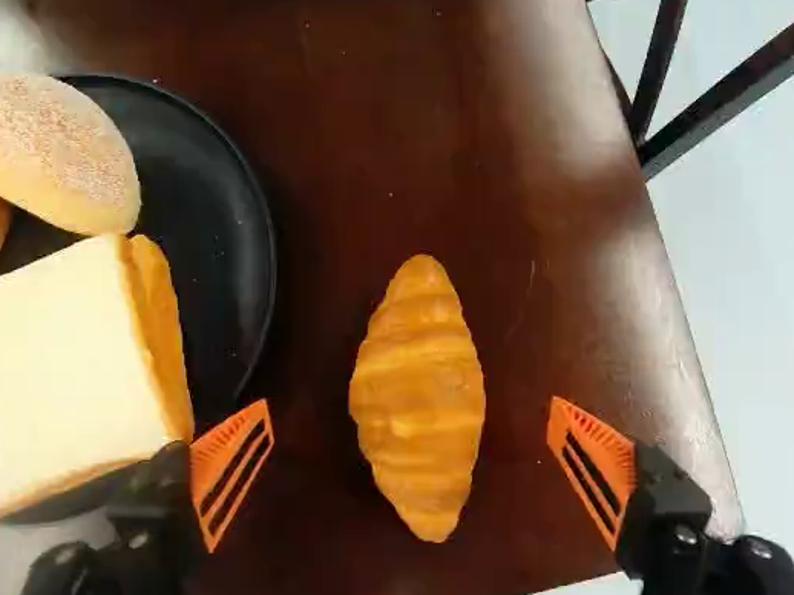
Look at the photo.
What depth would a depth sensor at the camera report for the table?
233mm
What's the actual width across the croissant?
67mm
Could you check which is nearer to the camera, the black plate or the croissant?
the croissant
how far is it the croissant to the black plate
150mm
